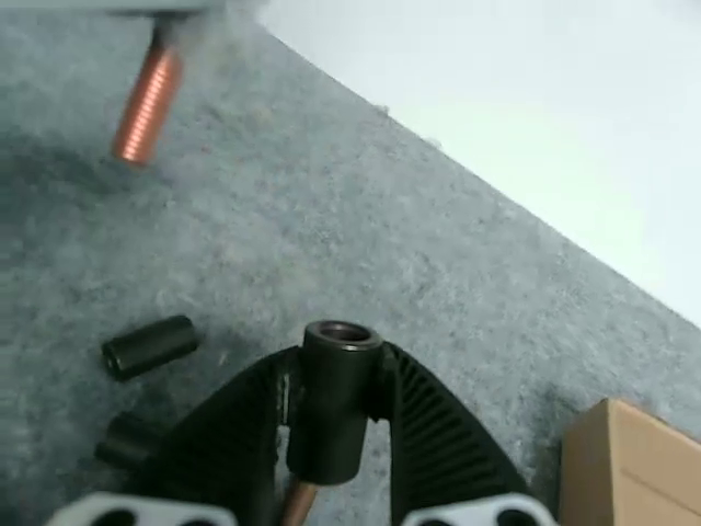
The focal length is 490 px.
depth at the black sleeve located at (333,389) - 5in
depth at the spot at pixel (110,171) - 11in
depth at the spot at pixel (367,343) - 5in
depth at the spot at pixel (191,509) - 3in
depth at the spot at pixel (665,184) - 15in
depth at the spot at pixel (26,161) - 10in
